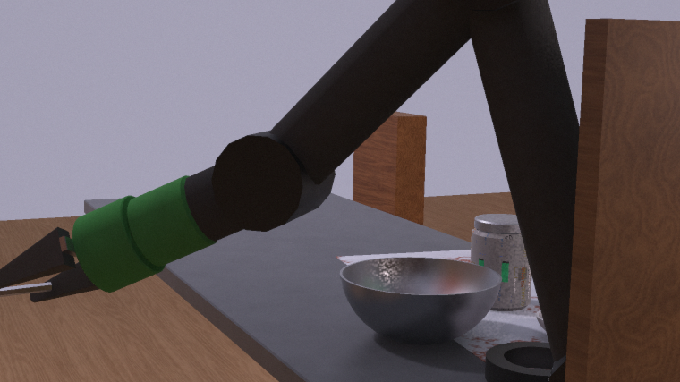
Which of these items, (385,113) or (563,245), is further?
(385,113)

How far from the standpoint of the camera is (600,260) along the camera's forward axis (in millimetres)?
580

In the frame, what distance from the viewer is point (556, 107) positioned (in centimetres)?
69.1

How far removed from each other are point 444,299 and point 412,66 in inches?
16.44

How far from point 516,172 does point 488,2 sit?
0.12m

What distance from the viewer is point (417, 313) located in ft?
3.57

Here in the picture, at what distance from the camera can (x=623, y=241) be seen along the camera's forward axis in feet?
1.92

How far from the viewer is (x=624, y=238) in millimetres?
585

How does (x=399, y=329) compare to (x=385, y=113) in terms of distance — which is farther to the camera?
(x=399, y=329)

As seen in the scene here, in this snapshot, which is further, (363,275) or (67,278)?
(363,275)

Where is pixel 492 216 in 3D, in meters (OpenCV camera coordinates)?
(0.207, 0.035, 1.321)

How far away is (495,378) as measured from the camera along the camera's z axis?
39.56 inches

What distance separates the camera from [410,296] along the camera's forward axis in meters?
1.08

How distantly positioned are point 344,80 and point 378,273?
543 millimetres

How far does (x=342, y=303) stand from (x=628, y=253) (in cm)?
76.2

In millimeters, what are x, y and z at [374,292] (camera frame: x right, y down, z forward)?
(39, 114, 1098)

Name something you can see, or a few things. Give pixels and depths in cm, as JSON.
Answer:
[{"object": "jar", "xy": [504, 258], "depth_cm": 127.8}, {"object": "bowl", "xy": [420, 309], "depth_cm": 108.6}]

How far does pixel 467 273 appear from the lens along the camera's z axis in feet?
4.07
